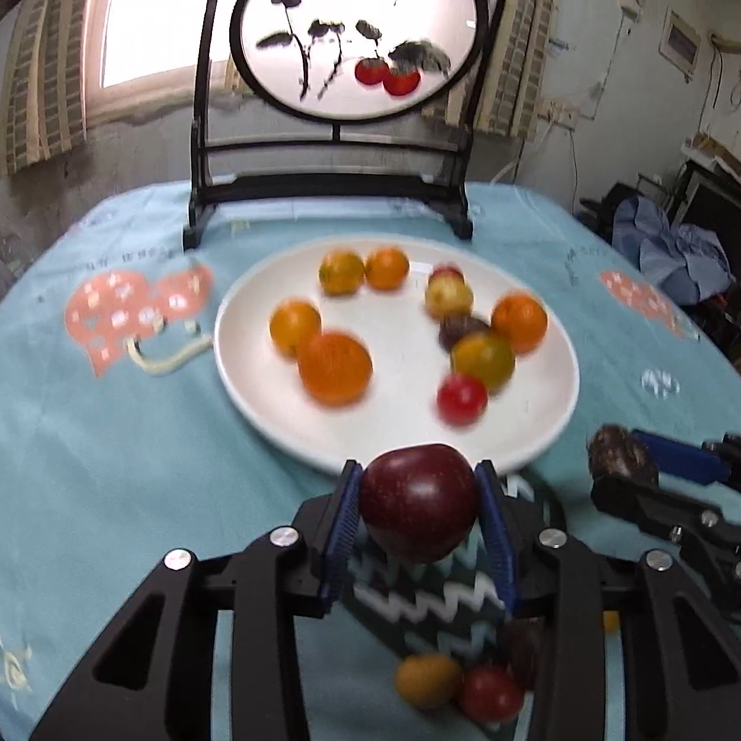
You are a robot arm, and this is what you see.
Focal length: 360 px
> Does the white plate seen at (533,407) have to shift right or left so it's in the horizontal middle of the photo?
left
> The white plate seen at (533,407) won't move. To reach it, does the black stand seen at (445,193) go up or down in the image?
down
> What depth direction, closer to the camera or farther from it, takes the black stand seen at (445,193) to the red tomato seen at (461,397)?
closer
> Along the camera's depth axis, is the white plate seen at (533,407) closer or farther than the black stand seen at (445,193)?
closer
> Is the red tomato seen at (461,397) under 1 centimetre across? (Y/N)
N
